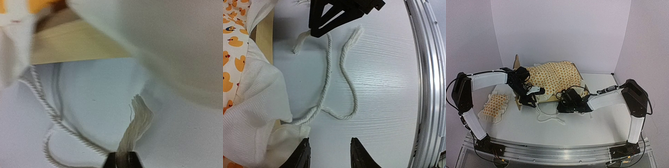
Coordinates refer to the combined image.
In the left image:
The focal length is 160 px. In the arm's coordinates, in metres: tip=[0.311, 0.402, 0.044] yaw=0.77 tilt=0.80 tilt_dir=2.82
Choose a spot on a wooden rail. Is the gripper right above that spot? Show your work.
Wooden rail: at (77, 45)
Spot straight below the gripper: (145, 145)
Error right in the image: about -0.011 m
Error up in the image: about 0.066 m
Image right, in the arm's axes = (cos(yaw), sin(yaw)) = (cos(0.77), sin(0.77)) = (0.718, 0.696)
Image up, in the arm's axes = (-sin(yaw), cos(yaw)) = (-0.696, 0.718)
Move = error right * image right + error up * image up = -0.011 * (0.718, 0.696) + 0.066 * (-0.696, 0.718) = (-0.054, 0.040) m
Target = tip + move = (0.311, 0.402) + (-0.054, 0.040) = (0.257, 0.442) m
Length of the move = sqrt((-0.054)^2 + 0.040^2) = 0.067 m
Lined up (within 0.02 m)? 0.067 >= 0.02, so no
